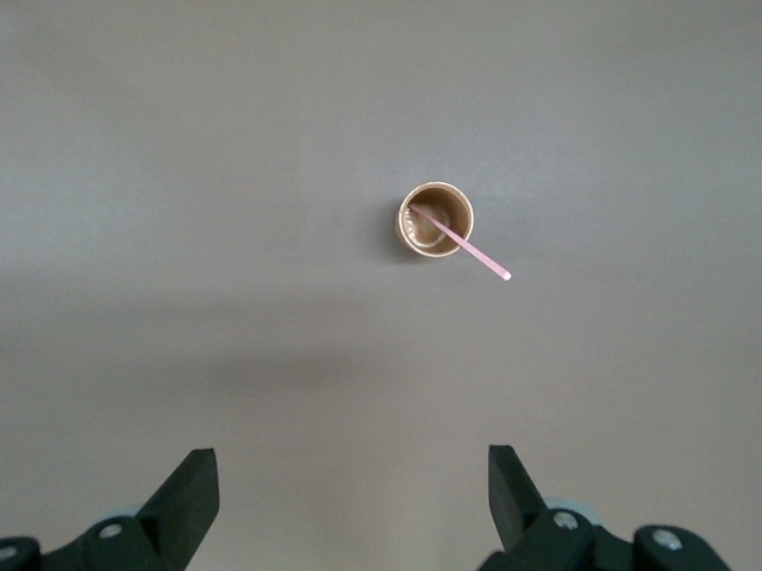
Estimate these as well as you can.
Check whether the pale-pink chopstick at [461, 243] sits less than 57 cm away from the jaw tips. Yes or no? yes
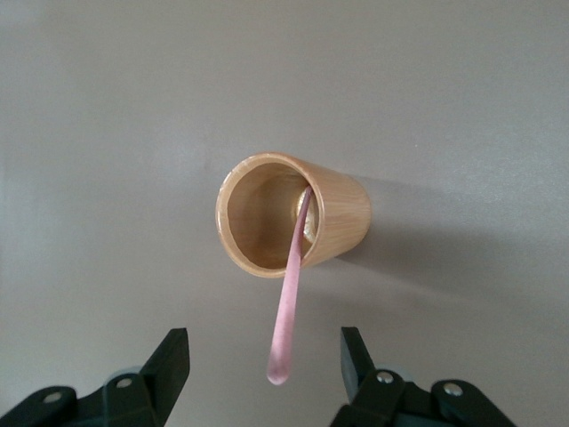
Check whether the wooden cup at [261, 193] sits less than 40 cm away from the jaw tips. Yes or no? yes
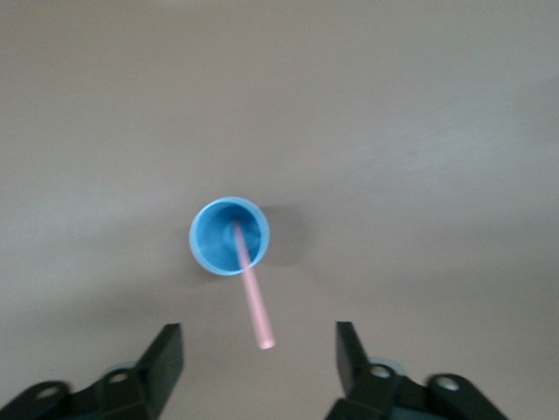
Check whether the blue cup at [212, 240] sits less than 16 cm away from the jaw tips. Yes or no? no
